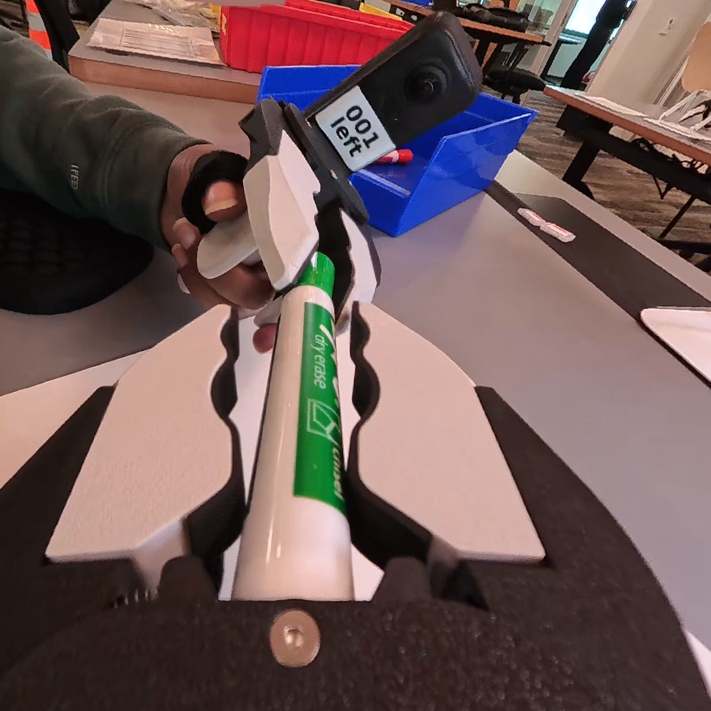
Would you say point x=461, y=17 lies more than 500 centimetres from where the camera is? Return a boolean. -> false
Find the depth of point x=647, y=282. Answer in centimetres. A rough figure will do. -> 51 centimetres
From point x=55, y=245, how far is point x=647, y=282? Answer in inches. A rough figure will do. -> 22 inches
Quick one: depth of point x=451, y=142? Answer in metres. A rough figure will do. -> 0.38 metres
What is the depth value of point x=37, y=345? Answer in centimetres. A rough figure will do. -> 22 centimetres
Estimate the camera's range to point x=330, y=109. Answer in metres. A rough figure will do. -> 0.23 metres
